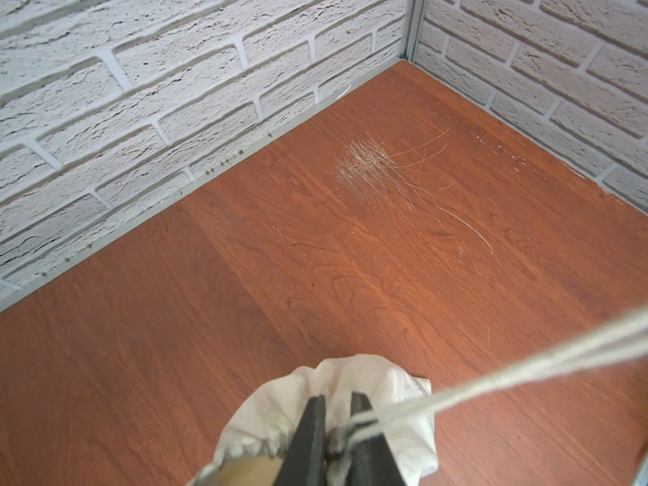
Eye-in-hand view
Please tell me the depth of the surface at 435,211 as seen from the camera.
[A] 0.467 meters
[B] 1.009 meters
A

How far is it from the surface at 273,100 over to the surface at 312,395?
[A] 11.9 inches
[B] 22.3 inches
B

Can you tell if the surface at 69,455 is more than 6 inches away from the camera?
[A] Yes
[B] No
A

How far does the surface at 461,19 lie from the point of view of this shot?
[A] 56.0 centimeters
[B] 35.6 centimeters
A

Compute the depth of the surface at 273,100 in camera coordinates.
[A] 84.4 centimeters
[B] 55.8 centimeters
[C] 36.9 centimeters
B

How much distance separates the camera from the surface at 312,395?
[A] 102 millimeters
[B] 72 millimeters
A

